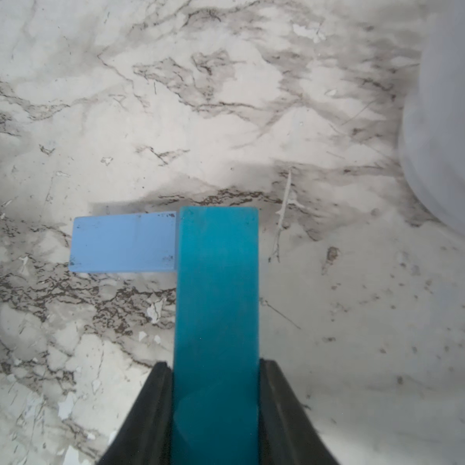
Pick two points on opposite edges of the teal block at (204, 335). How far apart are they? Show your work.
Physical size ≈ 2.5 cm
Opposite edges: (175, 335), (258, 336)
Apparent size = sqrt((258 - 175)^2 + (336 - 335)^2) = 83 px
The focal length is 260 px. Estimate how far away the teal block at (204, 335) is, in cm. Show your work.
Distance from the camera = focal length * physical size / apparent size = 260 * 2.5 / 83 = 7.8 cm
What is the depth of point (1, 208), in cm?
17.5
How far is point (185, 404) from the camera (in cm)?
7.5
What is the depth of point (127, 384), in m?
0.14
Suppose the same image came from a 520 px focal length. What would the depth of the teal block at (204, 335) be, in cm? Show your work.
Distance from the camera = focal length * physical size / apparent size = 520 * 2.5 / 83 = 15.7 cm
